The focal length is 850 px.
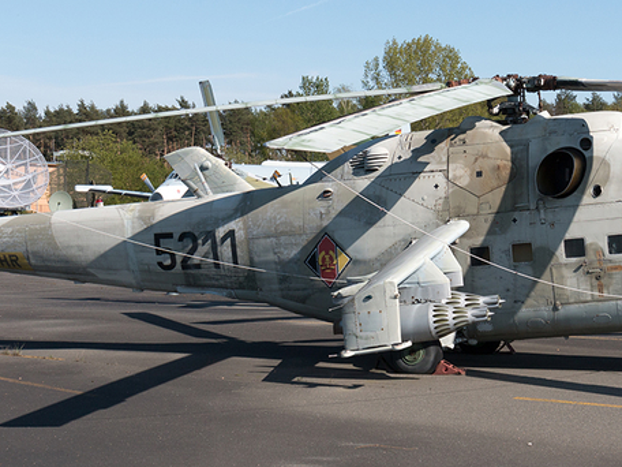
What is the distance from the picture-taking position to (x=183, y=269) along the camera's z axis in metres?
16.7

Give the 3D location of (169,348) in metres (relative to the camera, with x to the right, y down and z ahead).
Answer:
(-2.98, 2.46, 18.37)

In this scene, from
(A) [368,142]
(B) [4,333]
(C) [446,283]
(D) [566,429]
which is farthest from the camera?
(B) [4,333]

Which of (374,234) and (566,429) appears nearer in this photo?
(566,429)

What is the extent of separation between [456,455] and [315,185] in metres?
7.17

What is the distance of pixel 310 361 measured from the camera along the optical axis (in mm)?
16403

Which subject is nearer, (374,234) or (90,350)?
(374,234)

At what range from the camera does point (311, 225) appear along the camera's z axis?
15.5 metres

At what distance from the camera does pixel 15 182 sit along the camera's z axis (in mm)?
46109

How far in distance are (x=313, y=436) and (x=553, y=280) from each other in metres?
5.29

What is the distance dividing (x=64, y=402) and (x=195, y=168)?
7.12 metres

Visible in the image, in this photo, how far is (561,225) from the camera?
1371 centimetres

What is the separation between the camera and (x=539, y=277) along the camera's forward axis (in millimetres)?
13855

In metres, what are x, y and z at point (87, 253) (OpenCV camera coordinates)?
(-4.41, 0.40, 17.32)

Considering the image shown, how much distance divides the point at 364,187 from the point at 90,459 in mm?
7113

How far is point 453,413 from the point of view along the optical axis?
38.5ft

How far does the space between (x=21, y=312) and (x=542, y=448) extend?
1918 centimetres

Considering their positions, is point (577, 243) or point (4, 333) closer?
point (577, 243)

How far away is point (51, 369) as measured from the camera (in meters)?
16.2

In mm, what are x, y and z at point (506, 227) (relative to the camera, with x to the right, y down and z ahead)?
(3309, -105, 14102)

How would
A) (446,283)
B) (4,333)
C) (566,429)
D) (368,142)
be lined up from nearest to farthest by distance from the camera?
1. (566,429)
2. (446,283)
3. (368,142)
4. (4,333)

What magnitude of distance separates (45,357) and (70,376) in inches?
91.6

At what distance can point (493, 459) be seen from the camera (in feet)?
30.8
